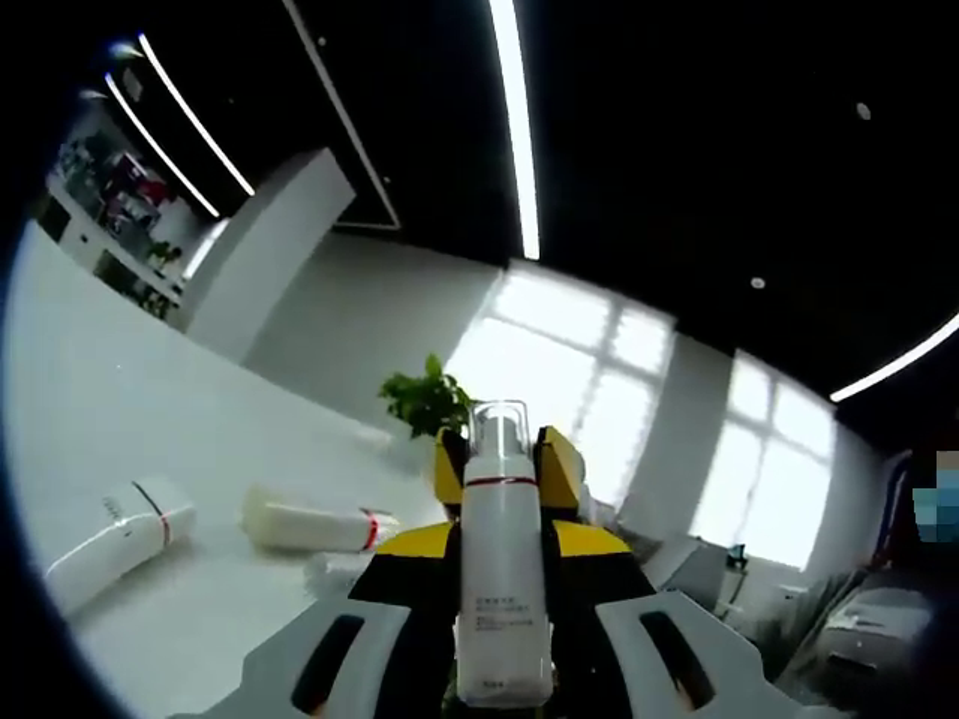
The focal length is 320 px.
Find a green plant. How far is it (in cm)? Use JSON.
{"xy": [427, 400], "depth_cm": 101.9}
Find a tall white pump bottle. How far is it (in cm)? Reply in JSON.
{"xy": [502, 592], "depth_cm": 7.7}
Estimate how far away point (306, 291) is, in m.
2.926
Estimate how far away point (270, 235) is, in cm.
200.5
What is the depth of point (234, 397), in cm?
47.3
